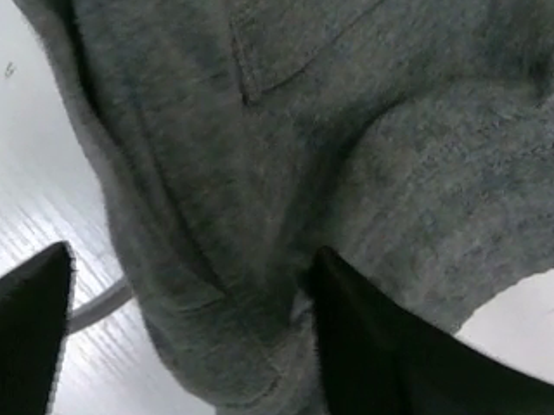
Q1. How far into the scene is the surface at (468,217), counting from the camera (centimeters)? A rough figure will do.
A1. 20

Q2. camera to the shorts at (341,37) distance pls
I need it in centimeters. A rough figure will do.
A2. 17

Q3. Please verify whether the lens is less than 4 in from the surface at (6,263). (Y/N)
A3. N

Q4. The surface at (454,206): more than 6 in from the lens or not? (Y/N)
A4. Y

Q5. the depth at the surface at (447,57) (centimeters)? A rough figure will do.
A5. 19

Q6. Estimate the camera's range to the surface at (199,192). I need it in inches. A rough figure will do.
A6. 6

